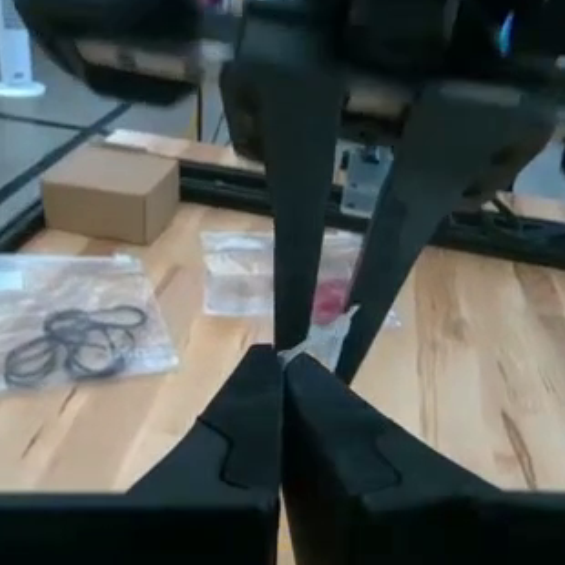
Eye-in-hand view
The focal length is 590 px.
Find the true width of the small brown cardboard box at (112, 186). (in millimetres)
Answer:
About 134 millimetres
